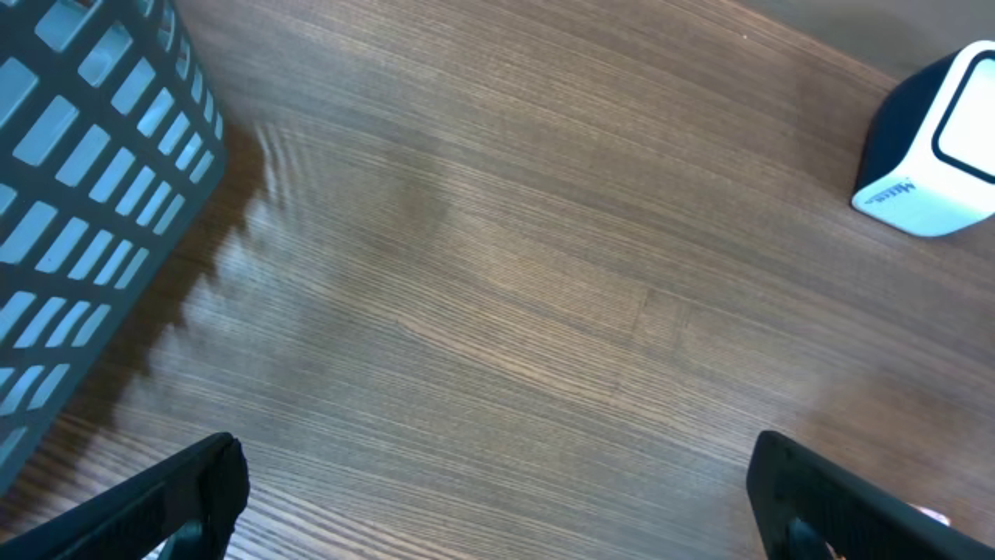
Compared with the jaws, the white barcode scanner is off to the right.
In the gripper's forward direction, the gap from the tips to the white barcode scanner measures 30.0 cm.
